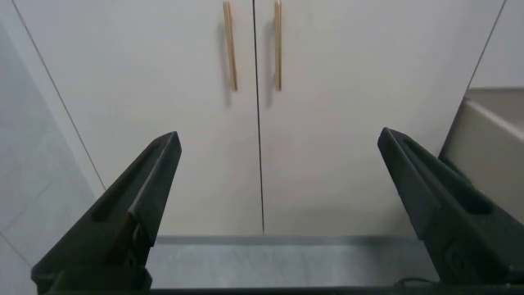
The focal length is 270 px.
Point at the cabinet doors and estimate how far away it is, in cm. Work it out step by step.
Pixel: (327, 123)
Opposite edges: (260, 115), (453, 118)
Span in pixels = √((453 − 260)² + (118 − 115)²) = 193 px
True span ≈ 40.8 cm
Distance = focal length × true span ÷ span in pixels = 270 × 40.8 ÷ 193 = 57.1 cm
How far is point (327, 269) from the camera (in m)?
0.81
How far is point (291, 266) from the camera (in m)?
0.81
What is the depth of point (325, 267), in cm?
80.9
